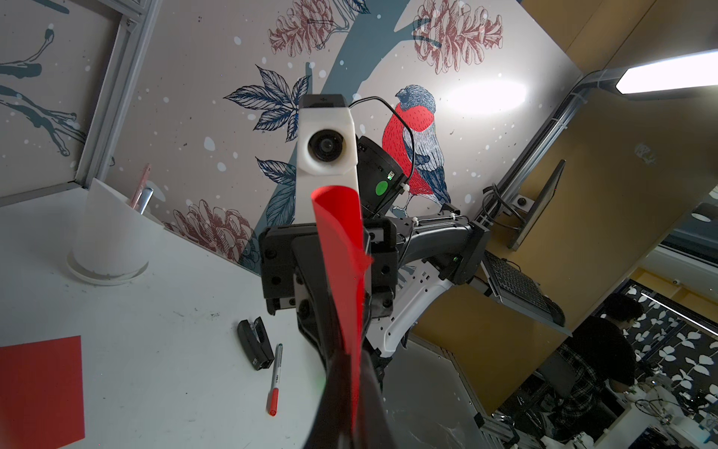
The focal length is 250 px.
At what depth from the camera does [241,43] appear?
2.033 feet

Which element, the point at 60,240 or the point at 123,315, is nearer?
the point at 123,315

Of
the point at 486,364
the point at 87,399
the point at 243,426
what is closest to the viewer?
the point at 87,399

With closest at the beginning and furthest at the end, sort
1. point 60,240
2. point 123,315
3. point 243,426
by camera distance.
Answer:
point 243,426 → point 123,315 → point 60,240

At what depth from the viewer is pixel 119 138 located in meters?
0.665

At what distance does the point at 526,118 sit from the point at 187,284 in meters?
0.985

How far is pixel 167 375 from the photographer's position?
0.405 metres

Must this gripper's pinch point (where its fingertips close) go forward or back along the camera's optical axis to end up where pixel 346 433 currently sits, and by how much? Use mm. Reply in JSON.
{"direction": "back", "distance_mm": 33}

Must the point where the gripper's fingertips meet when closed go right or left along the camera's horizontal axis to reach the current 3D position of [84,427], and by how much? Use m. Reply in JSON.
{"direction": "left", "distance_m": 0.334}

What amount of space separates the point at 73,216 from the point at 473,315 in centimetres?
121.6

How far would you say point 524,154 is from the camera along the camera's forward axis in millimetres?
753

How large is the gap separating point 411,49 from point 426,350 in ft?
3.005

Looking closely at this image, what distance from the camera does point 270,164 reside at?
2.349 feet

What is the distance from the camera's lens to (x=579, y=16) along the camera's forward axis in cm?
68.4

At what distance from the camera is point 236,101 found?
658 millimetres

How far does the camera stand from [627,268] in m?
0.960

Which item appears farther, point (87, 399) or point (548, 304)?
point (548, 304)

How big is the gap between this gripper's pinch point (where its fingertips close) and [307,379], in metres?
0.535

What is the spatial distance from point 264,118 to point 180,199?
0.334 m

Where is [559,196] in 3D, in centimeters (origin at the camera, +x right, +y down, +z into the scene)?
(68.5, -7.2, 84.0)

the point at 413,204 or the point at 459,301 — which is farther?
the point at 459,301

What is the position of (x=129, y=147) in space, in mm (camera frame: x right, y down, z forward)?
(-603, -181, 673)

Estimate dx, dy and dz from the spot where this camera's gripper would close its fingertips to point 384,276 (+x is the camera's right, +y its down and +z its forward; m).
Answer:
(0.024, -0.007, 0.109)

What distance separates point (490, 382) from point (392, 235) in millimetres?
1251

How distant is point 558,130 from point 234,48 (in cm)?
89.3

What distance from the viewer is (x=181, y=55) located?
61.8 centimetres

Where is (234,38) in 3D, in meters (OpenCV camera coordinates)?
(-0.293, -0.415, 0.615)
